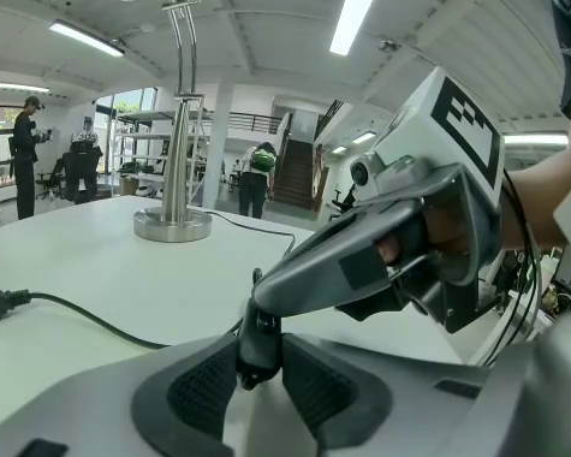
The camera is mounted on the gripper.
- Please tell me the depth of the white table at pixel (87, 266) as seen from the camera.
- About 5.3 in.
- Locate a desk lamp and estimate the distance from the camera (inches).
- (182, 100), 9.7 in
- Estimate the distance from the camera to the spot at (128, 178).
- Maybe 101.3 in.
